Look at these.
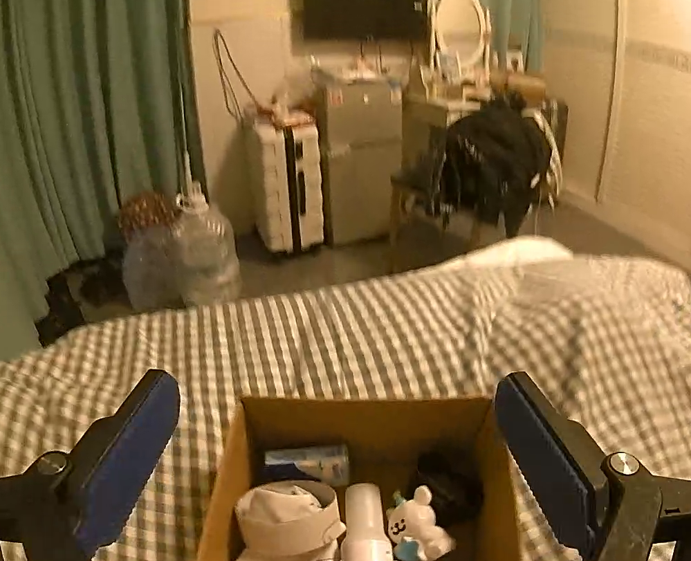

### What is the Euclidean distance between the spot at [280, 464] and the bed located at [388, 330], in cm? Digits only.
21

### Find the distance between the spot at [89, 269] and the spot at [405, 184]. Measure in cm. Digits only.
156

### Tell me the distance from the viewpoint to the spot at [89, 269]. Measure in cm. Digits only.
185

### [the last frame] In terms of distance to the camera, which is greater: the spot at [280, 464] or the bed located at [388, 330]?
bed located at [388, 330]

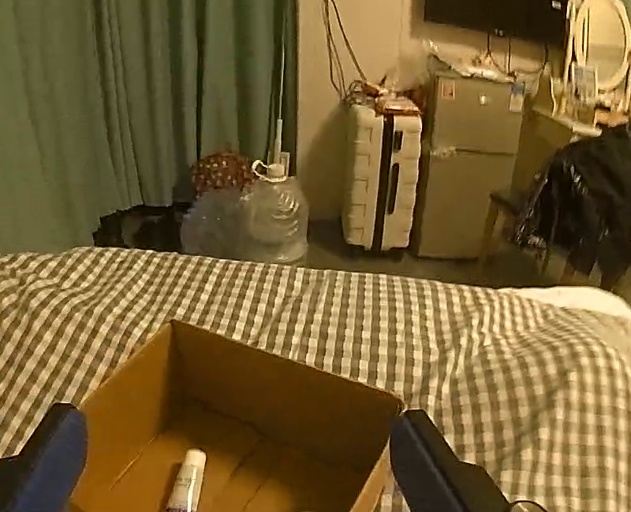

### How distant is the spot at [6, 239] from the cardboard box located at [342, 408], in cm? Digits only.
131

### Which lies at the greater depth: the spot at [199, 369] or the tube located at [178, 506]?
spot at [199, 369]

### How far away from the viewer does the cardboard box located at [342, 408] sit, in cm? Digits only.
36

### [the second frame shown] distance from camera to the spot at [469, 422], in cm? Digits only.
41

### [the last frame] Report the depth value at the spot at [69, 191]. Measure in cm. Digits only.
173

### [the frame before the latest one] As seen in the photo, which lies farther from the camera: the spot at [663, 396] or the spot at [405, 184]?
spot at [405, 184]

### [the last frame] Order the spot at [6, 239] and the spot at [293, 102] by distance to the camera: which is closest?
spot at [6, 239]

